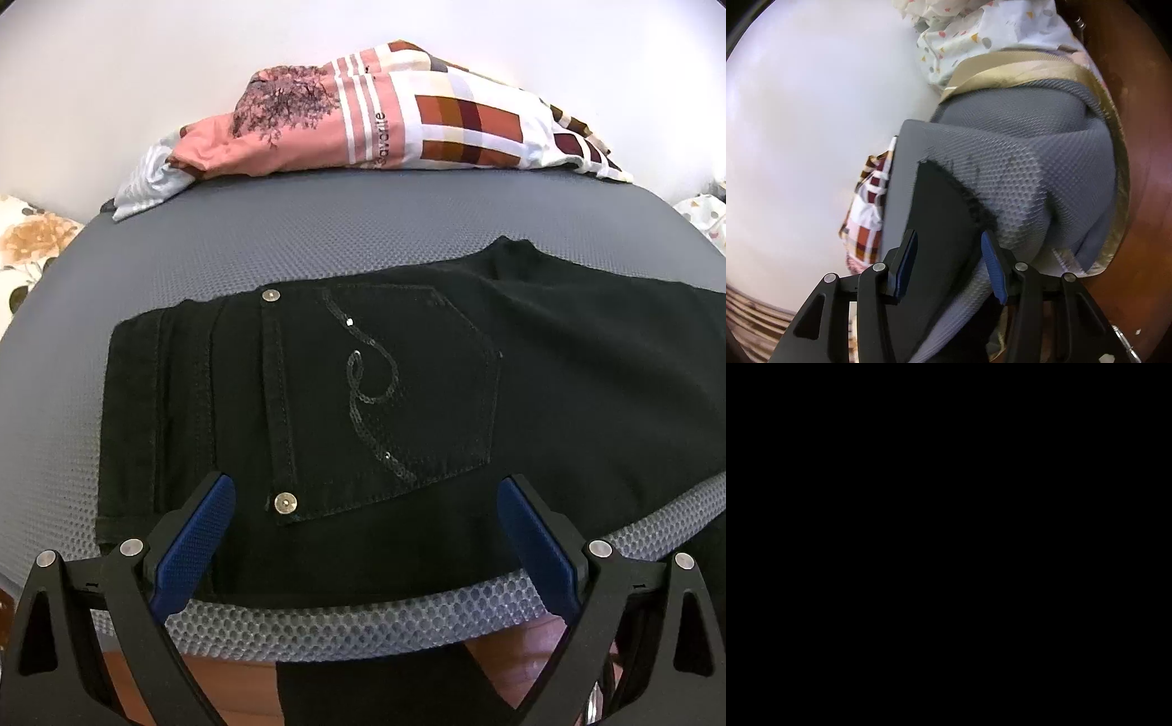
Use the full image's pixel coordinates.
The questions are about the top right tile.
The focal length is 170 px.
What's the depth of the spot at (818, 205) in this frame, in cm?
65.6 cm
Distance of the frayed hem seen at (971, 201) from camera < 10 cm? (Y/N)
N
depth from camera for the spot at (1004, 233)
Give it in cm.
13.5 cm
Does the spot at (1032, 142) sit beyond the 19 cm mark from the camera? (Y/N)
N
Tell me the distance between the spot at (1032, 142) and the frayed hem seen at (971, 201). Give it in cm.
8.3 cm
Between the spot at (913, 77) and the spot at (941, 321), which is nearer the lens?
The spot at (941, 321)
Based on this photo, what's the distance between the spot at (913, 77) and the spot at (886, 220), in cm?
60.6 cm
